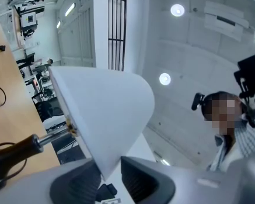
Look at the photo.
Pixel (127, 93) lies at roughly 5 inches from the camera.
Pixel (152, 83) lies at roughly 158 inches from the camera.
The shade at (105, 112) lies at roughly 4 inches from the camera.
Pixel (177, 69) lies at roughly 123 inches from the camera.
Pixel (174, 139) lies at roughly 157 inches from the camera.
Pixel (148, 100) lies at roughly 6 inches from the camera.
